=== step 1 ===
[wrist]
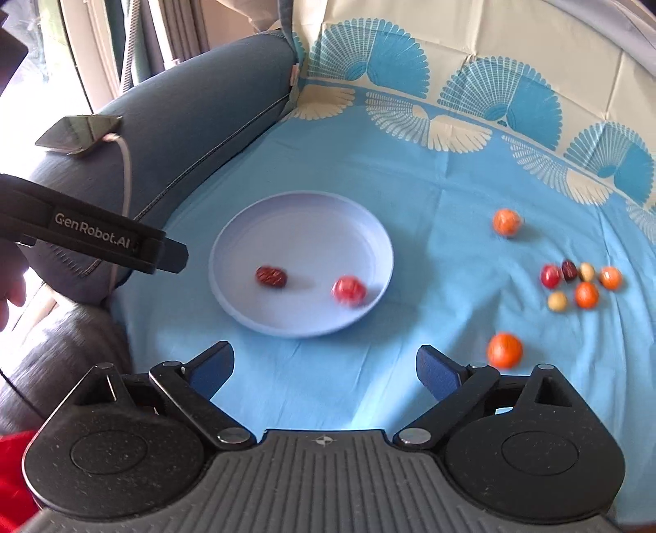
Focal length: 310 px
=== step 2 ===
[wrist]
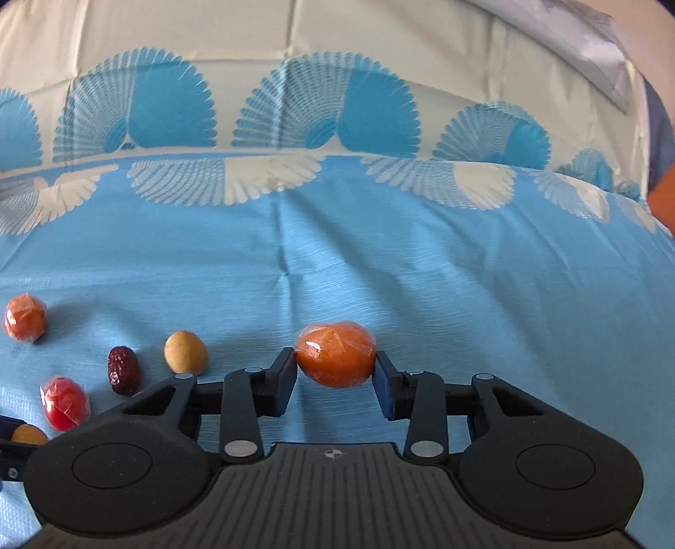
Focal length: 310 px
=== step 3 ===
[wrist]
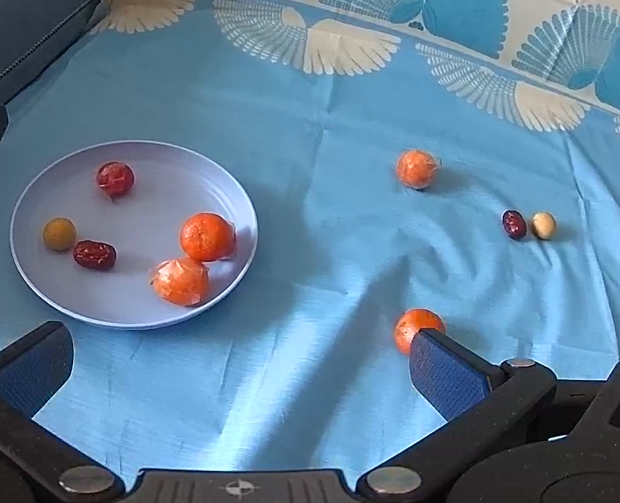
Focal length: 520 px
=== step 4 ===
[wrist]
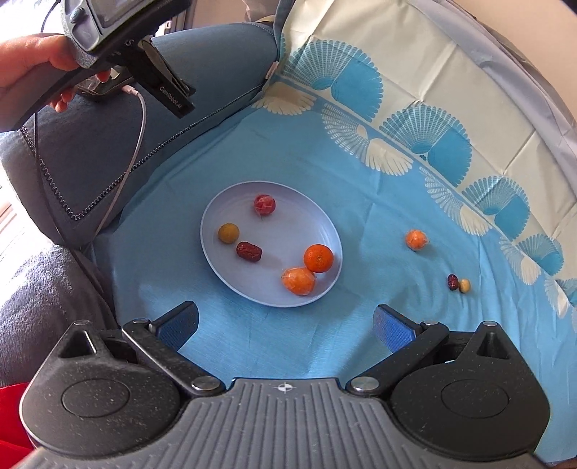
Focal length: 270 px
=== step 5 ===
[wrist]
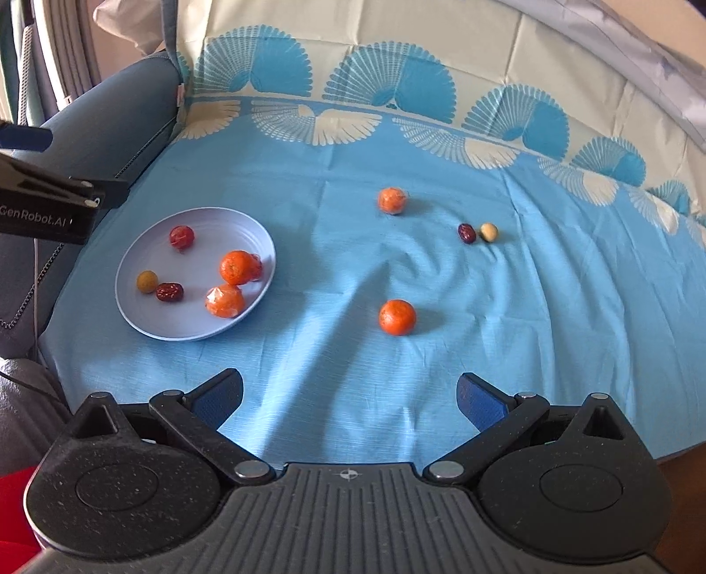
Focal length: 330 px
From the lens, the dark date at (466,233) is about 0.417m away.
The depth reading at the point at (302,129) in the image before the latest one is 0.559m.
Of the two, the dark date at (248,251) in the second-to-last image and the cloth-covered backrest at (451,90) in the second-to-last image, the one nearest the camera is the dark date.
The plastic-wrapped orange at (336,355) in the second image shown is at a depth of 0.119m.
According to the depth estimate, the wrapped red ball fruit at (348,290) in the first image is 0.289m from the camera.
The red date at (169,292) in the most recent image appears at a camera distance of 0.317m.
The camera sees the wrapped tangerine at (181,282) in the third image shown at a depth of 0.351m.
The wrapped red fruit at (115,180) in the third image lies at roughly 0.407m from the camera.
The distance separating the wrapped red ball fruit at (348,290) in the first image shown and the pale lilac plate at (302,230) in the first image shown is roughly 0.108m.
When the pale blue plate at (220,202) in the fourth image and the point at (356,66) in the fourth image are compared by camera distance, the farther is the point at (356,66) in the fourth image.
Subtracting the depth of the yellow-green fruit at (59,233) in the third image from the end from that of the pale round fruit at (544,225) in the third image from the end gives 0.121m.
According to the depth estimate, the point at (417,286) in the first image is 0.319m from the camera.
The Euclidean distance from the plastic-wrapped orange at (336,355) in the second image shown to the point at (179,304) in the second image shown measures 0.133m.
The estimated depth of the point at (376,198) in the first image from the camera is 0.406m.
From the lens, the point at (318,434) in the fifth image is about 0.269m away.
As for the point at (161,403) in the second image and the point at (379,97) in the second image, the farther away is the point at (379,97) in the second image.
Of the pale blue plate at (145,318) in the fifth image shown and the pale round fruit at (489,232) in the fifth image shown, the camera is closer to the pale blue plate.
